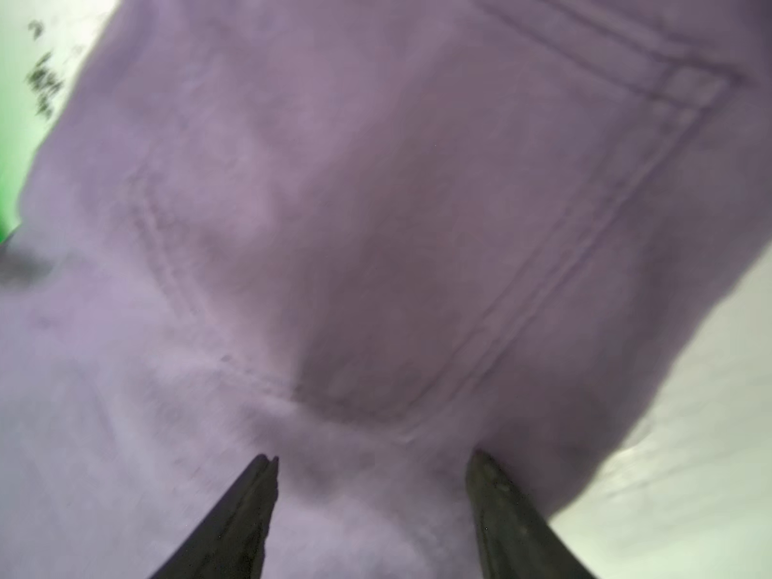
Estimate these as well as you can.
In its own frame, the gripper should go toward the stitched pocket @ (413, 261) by 0.012m to the right and 0.049m up.
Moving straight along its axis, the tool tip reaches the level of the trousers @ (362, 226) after 0.037m.
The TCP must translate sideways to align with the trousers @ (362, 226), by 0.004m to the left.
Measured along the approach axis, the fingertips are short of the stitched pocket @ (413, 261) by 0.032m.
